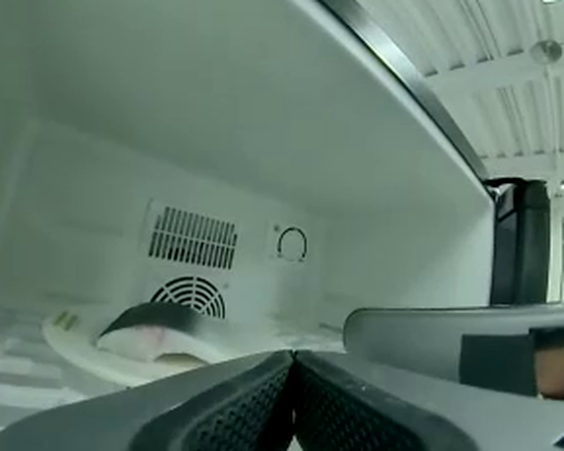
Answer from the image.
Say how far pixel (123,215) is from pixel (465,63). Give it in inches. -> Around 152.4 inches
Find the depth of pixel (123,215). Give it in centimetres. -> Around 24.3 centimetres
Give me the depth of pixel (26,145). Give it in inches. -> Around 7.4 inches
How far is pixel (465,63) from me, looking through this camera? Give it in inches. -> Around 109.3 inches
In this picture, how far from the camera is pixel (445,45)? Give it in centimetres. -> Around 263.4 centimetres
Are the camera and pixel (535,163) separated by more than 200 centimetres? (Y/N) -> Y
